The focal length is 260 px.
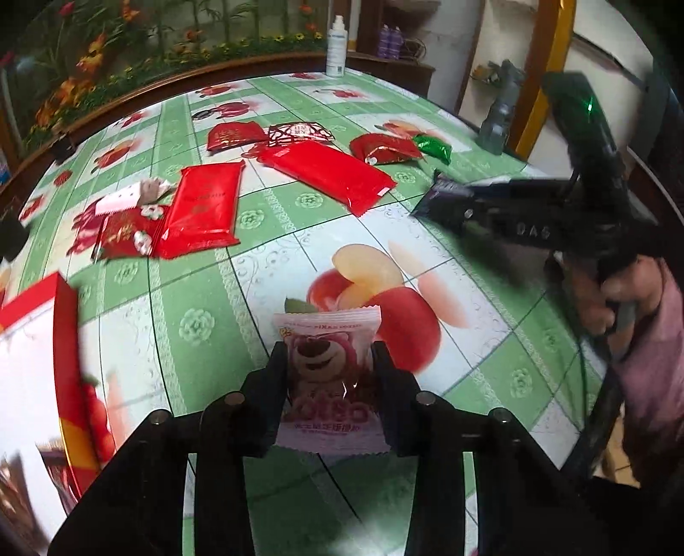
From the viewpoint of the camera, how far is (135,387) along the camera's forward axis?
110 millimetres

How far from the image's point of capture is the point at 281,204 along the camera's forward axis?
0.199 metres

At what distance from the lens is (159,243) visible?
156 millimetres

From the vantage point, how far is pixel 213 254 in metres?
0.167

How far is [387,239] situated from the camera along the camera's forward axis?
18.4 cm

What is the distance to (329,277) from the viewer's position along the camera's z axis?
0.162 meters

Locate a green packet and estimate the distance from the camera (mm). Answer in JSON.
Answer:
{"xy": [434, 148], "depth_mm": 263}

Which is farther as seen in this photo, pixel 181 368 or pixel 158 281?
pixel 158 281

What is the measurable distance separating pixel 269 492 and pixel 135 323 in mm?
126

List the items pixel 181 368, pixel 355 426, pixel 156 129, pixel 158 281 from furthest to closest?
pixel 156 129
pixel 158 281
pixel 181 368
pixel 355 426

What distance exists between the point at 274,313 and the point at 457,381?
11.0 centimetres

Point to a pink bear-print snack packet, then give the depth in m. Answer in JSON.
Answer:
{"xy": [327, 368], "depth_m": 0.107}

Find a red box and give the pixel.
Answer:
(64, 325)

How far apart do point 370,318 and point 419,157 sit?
0.649 feet

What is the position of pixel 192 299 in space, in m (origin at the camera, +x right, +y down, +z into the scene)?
(-0.084, 0.012, 0.146)

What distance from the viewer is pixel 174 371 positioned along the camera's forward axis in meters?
0.119

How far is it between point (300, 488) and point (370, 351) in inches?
2.89

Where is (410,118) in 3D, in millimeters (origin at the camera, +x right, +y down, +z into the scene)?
(131, -262, 354)

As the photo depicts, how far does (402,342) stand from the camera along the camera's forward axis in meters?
0.139

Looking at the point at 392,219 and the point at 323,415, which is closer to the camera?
the point at 323,415
